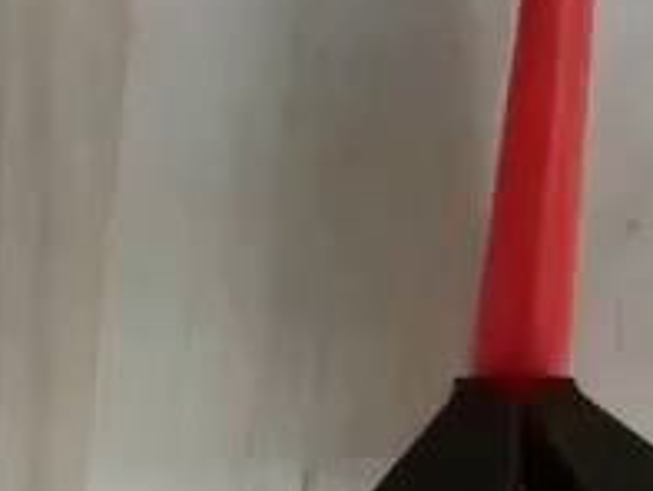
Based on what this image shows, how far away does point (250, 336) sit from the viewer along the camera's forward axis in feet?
0.416

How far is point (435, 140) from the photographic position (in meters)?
0.121

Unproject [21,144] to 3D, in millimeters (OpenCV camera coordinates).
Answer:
(-34, -12, 127)

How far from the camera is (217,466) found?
0.130 meters

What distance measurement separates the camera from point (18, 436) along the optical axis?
132 millimetres

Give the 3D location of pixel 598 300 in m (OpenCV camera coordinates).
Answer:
(0.031, 0.006, 0.121)

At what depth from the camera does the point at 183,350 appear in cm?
12.8

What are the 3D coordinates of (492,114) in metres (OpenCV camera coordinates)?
(0.019, -0.015, 0.120)

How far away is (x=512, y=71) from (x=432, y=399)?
0.039 m

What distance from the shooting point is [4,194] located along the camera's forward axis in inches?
5.04

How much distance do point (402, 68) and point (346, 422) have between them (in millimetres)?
42

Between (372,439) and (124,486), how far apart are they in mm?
30

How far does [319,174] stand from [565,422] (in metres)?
0.045

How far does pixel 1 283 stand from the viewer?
130mm

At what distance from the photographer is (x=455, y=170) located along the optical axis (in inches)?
4.77

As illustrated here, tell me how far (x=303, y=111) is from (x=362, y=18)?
12 millimetres

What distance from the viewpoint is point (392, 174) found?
0.122 metres

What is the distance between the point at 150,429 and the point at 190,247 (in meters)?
0.023
